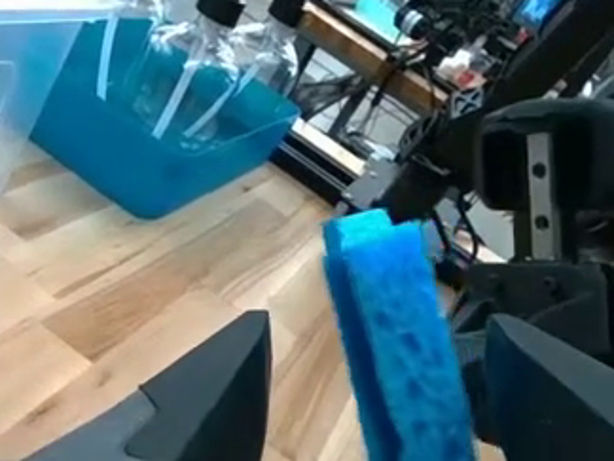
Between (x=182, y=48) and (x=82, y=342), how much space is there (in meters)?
0.225

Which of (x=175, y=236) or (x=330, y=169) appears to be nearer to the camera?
(x=175, y=236)

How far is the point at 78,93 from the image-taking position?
45.9cm

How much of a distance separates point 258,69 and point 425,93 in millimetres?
1320

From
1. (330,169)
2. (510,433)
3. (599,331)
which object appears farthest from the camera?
(330,169)

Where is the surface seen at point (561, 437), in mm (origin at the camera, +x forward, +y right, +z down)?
(77, 33, 27)

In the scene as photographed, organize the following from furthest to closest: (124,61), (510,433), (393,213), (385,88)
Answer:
1. (385,88)
2. (393,213)
3. (124,61)
4. (510,433)

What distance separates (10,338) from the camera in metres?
0.327

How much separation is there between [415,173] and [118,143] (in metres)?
0.318

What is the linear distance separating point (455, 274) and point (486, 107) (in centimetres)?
19.9

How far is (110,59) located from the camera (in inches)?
20.05

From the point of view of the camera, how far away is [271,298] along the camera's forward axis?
0.485m

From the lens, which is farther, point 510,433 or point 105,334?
point 105,334

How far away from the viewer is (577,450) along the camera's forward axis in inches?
2.88

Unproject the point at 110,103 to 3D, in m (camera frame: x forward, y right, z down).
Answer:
(0.456, -0.143, -0.093)

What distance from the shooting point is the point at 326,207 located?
2.265ft

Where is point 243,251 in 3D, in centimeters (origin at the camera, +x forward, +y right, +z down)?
(52.2, -5.3, 1.8)

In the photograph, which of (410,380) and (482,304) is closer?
(410,380)

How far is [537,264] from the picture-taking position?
225 millimetres

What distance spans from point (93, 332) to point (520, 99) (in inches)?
16.23

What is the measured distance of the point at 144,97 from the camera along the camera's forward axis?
475mm

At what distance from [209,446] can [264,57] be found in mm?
529

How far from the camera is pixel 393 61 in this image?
180.2cm
